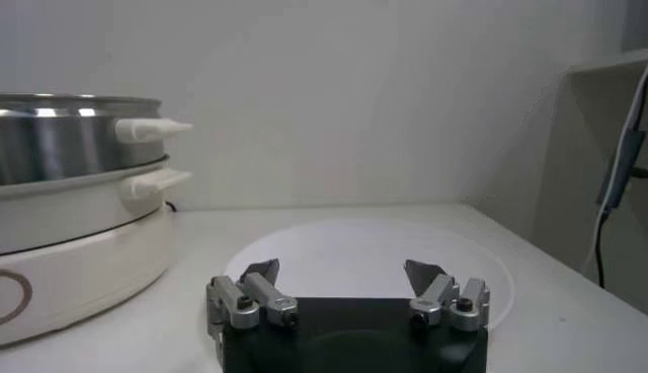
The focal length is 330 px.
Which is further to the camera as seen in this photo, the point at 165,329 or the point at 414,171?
the point at 414,171

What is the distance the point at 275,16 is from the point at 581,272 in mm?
895

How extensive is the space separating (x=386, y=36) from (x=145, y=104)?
0.47 m

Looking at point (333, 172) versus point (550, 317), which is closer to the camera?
point (550, 317)

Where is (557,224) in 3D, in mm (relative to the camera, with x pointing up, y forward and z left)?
(-84, 760, -531)

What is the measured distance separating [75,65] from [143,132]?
1.593 ft

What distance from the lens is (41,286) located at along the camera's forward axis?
11.69 inches

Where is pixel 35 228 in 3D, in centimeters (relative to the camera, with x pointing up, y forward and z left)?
(-3.6, 29.0, 25.8)

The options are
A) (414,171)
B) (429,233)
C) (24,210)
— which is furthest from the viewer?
(414,171)

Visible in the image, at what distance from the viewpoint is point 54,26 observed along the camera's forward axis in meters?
0.64

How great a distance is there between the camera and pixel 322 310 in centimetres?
15.7

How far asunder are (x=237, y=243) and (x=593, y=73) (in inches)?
29.39

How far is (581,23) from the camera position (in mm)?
656

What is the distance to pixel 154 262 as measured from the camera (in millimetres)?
396

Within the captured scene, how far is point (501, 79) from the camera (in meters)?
0.68

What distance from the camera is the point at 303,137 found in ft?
2.27

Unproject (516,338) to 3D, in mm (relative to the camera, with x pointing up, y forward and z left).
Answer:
(-137, 300, -173)

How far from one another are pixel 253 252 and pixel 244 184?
309 mm

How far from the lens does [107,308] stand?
35.9cm

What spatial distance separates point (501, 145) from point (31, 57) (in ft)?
3.20

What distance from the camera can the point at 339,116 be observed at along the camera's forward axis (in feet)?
2.24

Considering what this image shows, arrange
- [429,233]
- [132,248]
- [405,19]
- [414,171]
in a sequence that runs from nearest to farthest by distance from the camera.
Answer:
[132,248], [429,233], [405,19], [414,171]

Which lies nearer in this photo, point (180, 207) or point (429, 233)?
point (429, 233)
